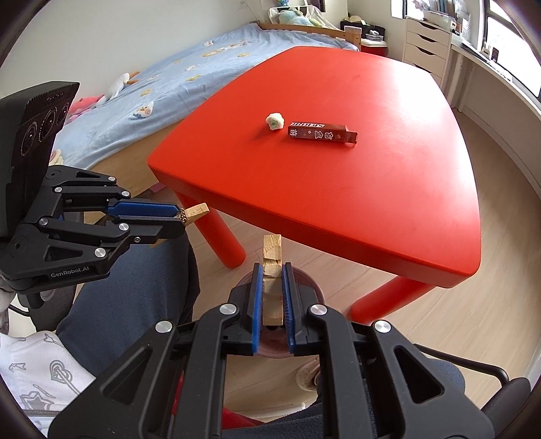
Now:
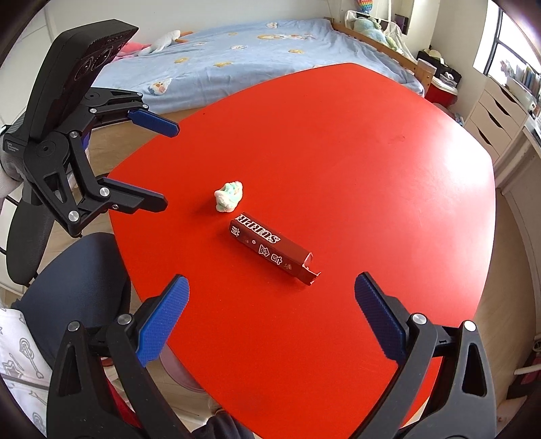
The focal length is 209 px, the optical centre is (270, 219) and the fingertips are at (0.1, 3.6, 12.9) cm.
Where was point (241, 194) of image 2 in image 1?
[282, 118]
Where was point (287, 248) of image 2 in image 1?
[332, 127]
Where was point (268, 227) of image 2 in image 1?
[313, 122]
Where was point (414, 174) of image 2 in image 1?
[377, 90]
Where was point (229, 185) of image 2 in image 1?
[272, 114]
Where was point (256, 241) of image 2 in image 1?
[311, 130]
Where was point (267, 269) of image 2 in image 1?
[325, 145]
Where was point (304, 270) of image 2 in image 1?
[349, 133]
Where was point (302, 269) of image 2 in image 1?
[347, 134]
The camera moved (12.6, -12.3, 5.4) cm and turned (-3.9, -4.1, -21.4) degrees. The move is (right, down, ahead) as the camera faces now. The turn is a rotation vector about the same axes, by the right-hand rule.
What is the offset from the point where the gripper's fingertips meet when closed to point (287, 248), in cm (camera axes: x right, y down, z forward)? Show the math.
Match in image 1: (332, 127)
Lens distortion: too large to triangulate
Depth ≈ 18.0 cm
Right of the camera = (x - centre x) * depth / focal length = (287 - 270) * 18.0 / 209 = 1.5 cm
Down from the camera = (y - centre y) * depth / focal length = (248 - 219) * 18.0 / 209 = 2.5 cm
Offset = (right, down, depth) - fingertips = (1.5, 2.5, 18.0) - (0.1, 3.6, 12.9) = (1.4, -1.1, 5.1) cm
Would the fingertips close on that exact spot? no
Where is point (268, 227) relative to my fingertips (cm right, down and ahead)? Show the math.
Match in image 1: (313, 122)
Lens distortion: small
Corrected for the turn = (313, 122) rotated by (3.9, 4.1, 21.4) degrees = (367, 129)
Parallax in x = 367 - 268 = 99 px
Pixels from centre = 367 - 270 = 97 px
Depth = (focal length * move right - pixels from centre * move ahead) / parallax = (209 * 12.6 - 97 * 5.4) / 99 = (2633.4 - 523.8) / 99 = 2109.6 / 99 = 21.3 cm
Right of the camera = (x - centre x) * depth / focal length = (268 - 270) * 21.3 / 209 = -0.2 cm
Down from the camera = (y - centre y) * depth / focal length = (227 - 219) * 21.3 / 209 = 0.8 cm
Offset = (right, down, depth) - fingertips = (-0.2, 0.8, 21.3) - (0.1, 3.6, 12.9) = (-0.3, -2.8, 8.4) cm
Would the fingertips close on that exact spot? no
